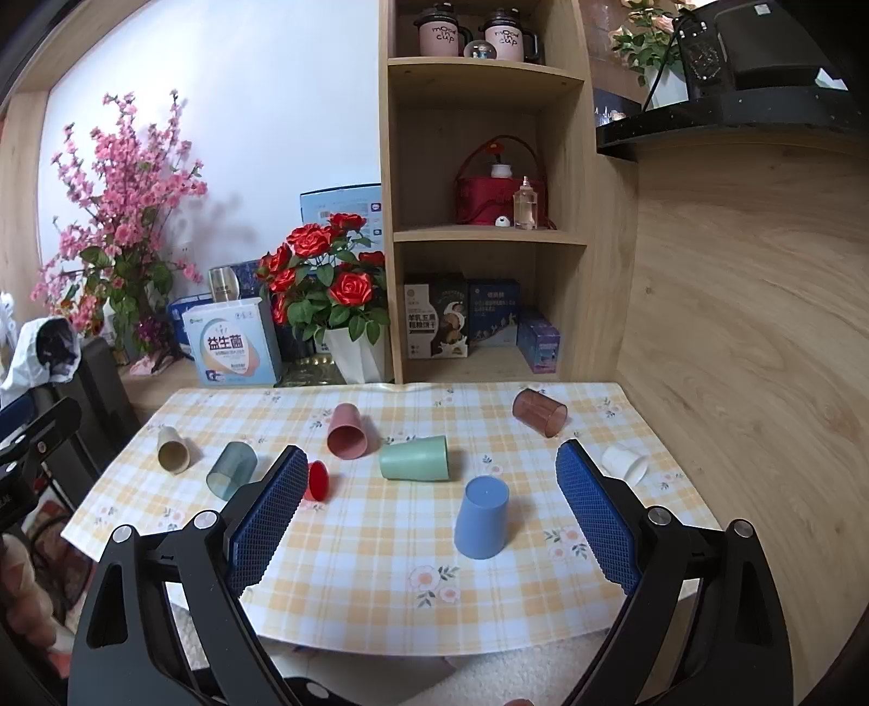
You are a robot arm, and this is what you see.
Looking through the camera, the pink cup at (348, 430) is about 59 cm away.
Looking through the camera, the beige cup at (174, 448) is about 51 cm away.
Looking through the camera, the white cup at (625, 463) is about 45 cm away.
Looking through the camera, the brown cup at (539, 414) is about 59 cm away.
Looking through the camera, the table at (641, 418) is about 62 cm away.
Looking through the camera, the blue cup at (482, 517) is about 35 cm away.
